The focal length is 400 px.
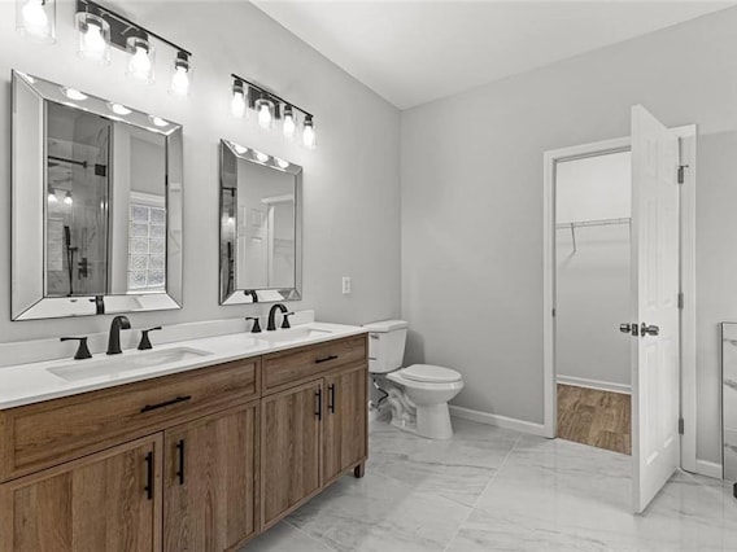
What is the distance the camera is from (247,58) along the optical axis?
2.25 meters

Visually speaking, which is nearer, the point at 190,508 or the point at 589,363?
the point at 190,508

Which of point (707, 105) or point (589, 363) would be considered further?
point (589, 363)

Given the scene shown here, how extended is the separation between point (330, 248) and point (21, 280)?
1.66 meters

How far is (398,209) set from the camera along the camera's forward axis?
3.56 meters

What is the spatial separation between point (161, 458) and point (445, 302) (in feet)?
7.95

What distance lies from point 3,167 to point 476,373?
118 inches

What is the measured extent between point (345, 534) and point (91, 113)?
2.07 meters

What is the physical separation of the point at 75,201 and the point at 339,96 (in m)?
1.89

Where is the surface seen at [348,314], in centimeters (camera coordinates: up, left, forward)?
(-28, 14, 295)

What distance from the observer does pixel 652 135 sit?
2031mm

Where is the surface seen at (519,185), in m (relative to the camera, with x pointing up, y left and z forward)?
(0.68, -1.14, 2.96)

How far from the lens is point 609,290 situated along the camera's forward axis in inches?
155

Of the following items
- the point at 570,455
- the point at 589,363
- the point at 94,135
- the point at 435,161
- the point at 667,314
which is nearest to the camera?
the point at 94,135

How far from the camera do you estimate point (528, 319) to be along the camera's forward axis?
9.58 feet

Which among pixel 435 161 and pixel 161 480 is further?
pixel 435 161

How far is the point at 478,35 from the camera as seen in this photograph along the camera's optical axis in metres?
2.52

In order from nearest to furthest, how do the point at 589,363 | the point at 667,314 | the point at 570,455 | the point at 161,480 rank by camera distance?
the point at 161,480 < the point at 667,314 < the point at 570,455 < the point at 589,363

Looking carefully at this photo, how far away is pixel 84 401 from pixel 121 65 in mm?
1387

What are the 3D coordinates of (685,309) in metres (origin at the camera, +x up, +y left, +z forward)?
(-0.19, -1.87, 2.29)

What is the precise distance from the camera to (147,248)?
1805 mm

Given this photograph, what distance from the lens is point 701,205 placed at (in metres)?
2.25

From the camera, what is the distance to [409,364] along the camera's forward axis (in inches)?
140
